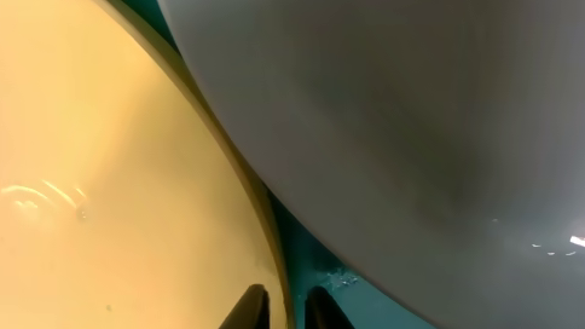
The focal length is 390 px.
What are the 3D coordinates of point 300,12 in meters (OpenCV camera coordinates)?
(0.002, -0.032, 0.082)

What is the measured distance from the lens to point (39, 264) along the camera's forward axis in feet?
0.444

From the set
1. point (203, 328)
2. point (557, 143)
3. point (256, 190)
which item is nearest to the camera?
point (557, 143)

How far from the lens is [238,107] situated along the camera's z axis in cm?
9.4

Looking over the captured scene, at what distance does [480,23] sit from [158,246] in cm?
10.2

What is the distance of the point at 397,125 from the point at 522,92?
0.025m

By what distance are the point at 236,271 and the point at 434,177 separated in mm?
61

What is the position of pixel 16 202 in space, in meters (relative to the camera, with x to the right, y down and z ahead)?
(-0.091, 0.013, 0.126)

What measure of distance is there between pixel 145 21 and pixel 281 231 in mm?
64

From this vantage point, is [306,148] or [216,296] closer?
[306,148]

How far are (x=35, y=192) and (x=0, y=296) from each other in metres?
0.060

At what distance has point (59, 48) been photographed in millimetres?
101

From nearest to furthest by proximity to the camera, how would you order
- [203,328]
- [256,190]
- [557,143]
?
[557,143] → [256,190] → [203,328]

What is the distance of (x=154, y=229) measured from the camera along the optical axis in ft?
0.381

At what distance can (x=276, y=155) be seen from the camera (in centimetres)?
9.7

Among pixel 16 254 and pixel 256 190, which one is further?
pixel 16 254

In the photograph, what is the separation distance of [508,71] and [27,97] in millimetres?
122

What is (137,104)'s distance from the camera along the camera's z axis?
101mm

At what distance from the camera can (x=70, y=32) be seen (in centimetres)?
9.8

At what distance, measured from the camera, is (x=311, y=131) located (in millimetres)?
93

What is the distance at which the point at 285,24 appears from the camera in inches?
3.28

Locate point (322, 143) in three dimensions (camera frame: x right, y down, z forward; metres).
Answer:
(0.007, -0.005, 0.093)

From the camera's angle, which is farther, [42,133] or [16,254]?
[16,254]
